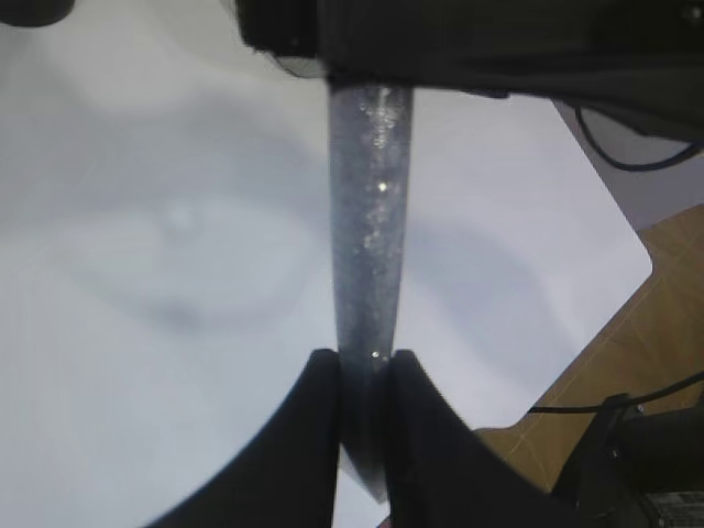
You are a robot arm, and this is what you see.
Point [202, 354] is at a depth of 34.9 centimeters.
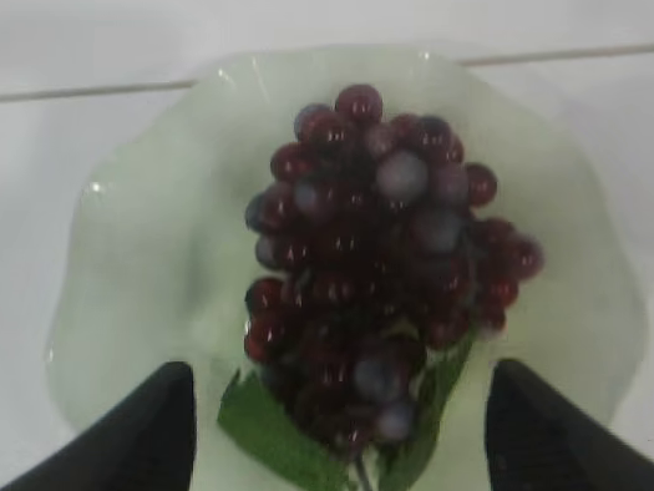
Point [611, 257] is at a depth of 27.6 centimeters.
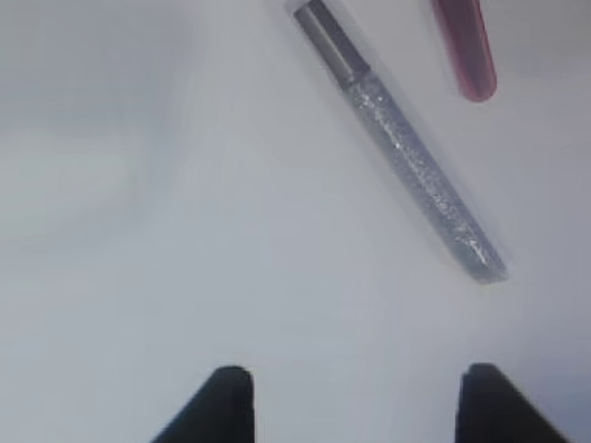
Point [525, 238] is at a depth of 30.4 centimeters.
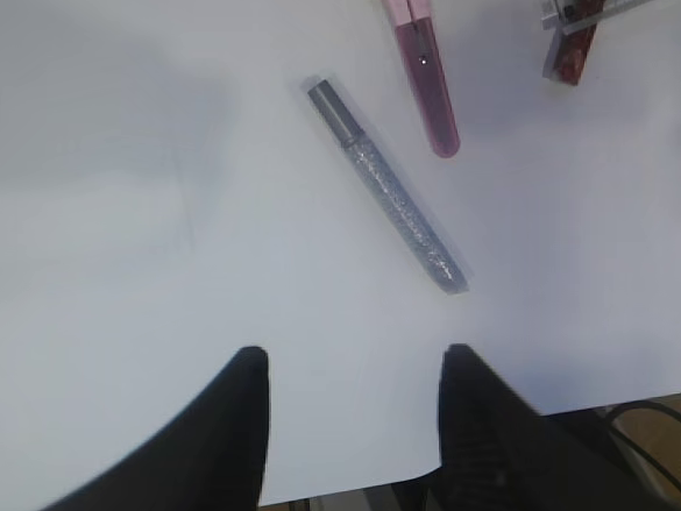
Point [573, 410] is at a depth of 33.7 centimeters.
